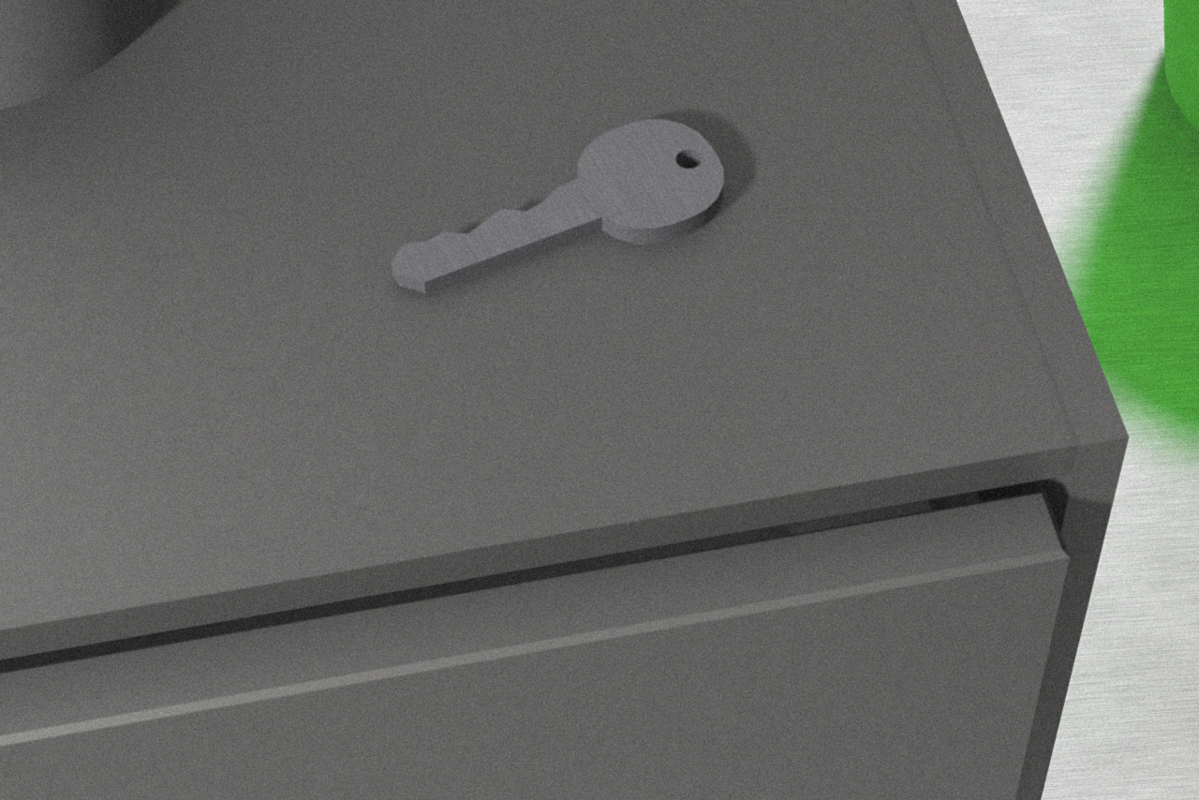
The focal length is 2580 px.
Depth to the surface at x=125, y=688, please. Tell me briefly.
Approximately 35.9 centimetres.

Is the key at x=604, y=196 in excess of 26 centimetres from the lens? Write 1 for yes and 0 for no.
1

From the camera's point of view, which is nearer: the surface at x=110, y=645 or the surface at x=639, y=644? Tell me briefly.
The surface at x=639, y=644, by the look of it.

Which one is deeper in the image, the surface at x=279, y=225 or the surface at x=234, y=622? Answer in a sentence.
The surface at x=234, y=622 is further.

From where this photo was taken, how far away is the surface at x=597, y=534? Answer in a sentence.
It's 36.4 centimetres away.

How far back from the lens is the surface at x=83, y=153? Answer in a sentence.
It's about 40.7 centimetres away.

